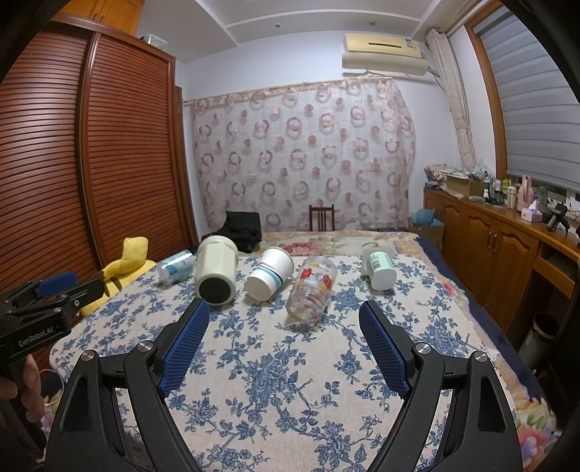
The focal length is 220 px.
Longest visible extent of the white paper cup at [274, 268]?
approximately 10.1 centimetres
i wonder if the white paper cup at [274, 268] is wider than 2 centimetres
yes
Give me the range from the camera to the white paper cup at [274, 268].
approximately 37.2 centimetres
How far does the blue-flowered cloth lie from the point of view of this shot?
approximately 19.4 centimetres
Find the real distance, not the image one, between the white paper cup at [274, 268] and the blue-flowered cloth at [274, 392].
approximately 21.1 centimetres
